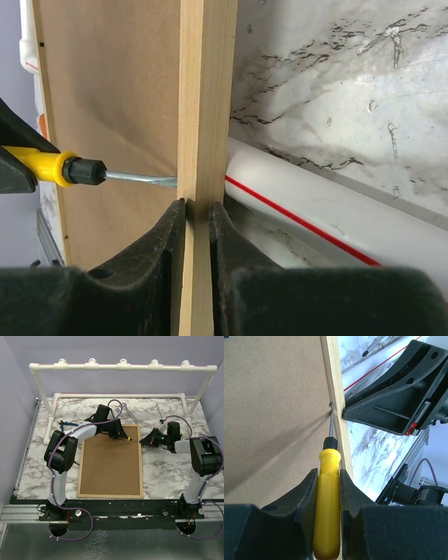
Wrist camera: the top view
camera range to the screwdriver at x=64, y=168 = 17.3 cm.
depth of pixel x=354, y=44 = 12.3 cm.
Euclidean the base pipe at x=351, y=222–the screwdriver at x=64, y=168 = 14.0 cm.
